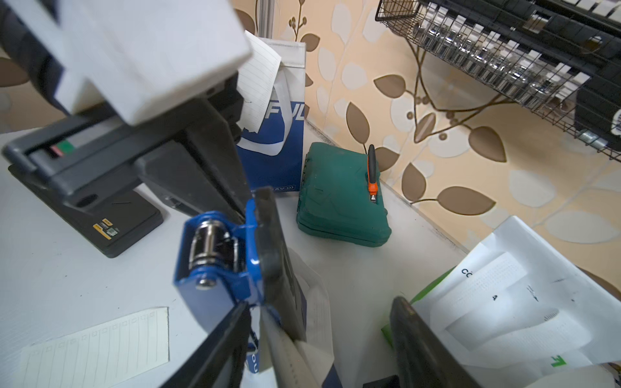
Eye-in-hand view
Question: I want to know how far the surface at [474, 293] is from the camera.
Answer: 244 mm

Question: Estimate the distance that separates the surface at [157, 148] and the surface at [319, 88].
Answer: 625 mm

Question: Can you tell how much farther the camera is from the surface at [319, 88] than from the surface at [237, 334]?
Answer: 596 mm

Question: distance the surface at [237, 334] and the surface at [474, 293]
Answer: 273 mm

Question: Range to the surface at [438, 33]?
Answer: 302 mm

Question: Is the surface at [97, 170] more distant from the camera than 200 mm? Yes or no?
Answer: no

